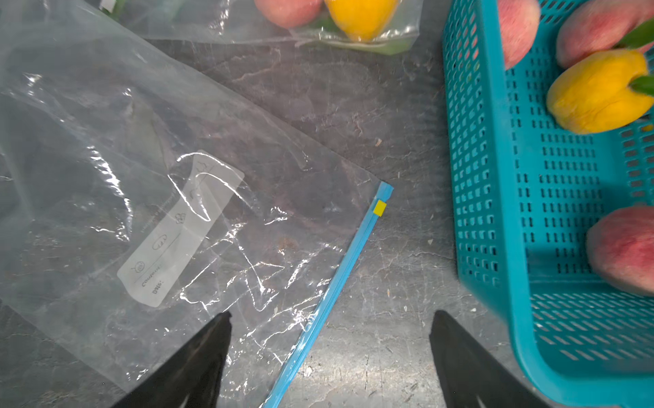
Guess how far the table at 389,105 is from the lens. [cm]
25.0
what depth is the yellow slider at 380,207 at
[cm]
23.3
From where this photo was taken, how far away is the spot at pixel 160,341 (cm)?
20.1
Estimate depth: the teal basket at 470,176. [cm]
19.4
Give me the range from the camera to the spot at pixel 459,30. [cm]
21.4
